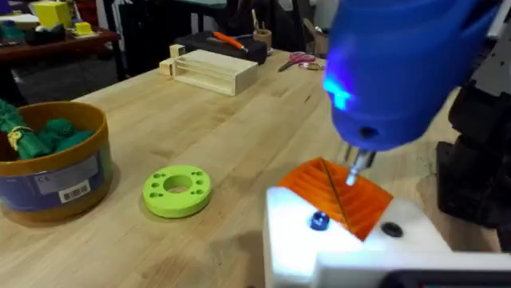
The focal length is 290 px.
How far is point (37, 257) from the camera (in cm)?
30.8
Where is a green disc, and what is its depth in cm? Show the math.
Position in the image: (176, 193)
Opposite edges: (143, 191), (210, 191)
Span in the image = 210 - 143 = 67 px
Real span ≈ 8.5 cm
Depth = focal length * real span / span in the image = 290 * 8.5 / 67 = 36.8 cm
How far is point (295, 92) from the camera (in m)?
0.720
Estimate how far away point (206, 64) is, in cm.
70.2
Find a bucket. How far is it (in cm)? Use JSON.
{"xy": [56, 184], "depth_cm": 31.1}
